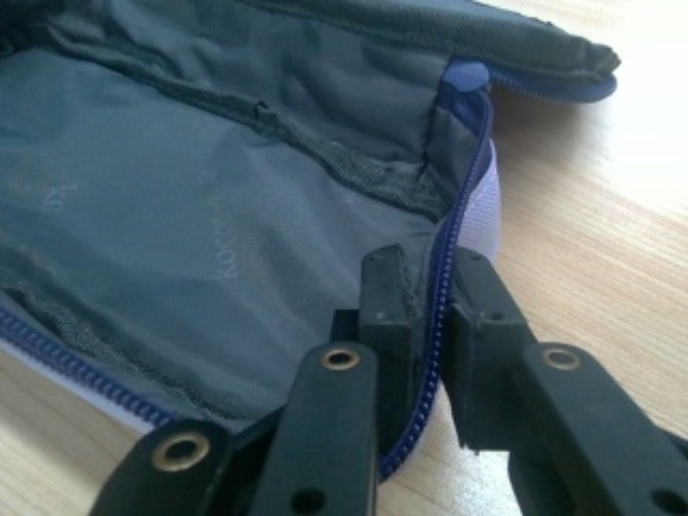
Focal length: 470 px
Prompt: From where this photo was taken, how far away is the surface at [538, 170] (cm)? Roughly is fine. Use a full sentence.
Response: The camera is separated from the surface at [538, 170] by 16 centimetres.

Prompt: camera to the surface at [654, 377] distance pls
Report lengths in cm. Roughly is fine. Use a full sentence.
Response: In this image, the depth of the surface at [654, 377] is roughly 12 centimetres.

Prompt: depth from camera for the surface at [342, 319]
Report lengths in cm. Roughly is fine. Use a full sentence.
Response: Looking through the camera, the surface at [342, 319] is about 9 centimetres away.

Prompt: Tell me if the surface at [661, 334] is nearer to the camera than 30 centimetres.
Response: yep

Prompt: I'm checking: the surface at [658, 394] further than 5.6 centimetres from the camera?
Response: yep

